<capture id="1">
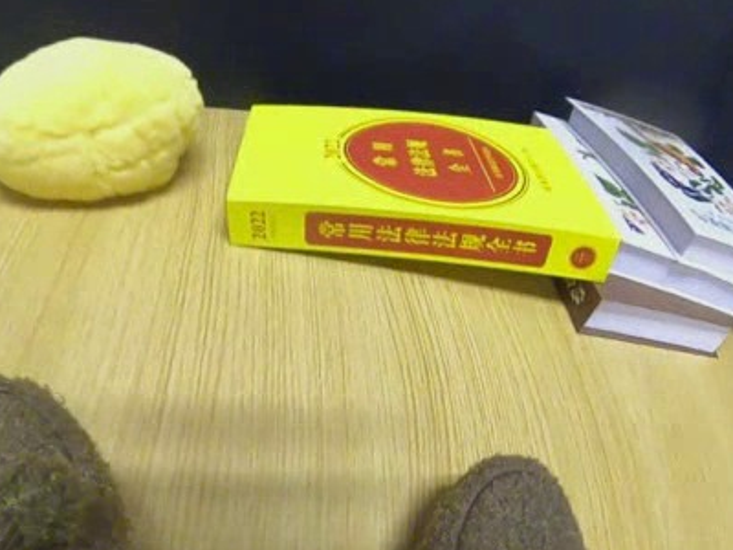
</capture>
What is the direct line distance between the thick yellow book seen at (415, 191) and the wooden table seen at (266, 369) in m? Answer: 0.172 m.
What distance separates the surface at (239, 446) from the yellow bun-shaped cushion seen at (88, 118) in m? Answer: 0.256 m.
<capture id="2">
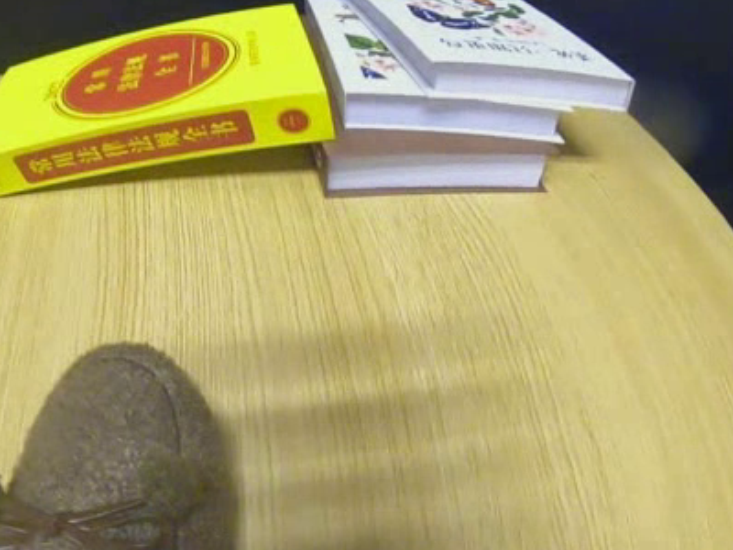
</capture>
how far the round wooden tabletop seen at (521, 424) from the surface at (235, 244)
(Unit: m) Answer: 0.196 m.
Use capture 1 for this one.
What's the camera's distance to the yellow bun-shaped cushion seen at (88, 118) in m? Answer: 0.353 m.
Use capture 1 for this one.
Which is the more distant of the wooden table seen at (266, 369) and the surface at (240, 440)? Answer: The wooden table seen at (266, 369).
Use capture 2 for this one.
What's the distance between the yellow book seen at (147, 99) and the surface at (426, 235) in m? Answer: 0.201 m.
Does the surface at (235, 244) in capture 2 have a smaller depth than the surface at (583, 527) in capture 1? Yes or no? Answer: No.
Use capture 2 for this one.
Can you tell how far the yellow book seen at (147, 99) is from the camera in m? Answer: 0.364 m.
